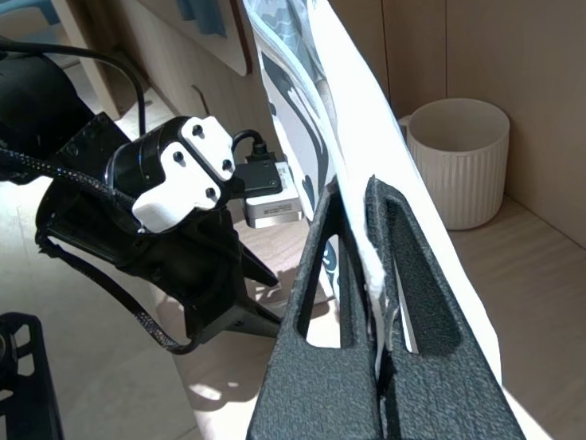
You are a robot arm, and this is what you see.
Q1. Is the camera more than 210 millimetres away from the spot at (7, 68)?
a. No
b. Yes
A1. b. Yes

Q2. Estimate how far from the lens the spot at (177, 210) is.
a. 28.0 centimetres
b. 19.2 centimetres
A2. a. 28.0 centimetres

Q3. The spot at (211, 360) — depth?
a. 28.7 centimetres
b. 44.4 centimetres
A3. b. 44.4 centimetres

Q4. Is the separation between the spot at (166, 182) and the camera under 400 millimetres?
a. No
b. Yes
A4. b. Yes

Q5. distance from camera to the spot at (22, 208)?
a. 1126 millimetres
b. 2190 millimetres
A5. b. 2190 millimetres

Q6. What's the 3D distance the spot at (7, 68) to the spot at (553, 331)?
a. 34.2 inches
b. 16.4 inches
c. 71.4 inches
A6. b. 16.4 inches

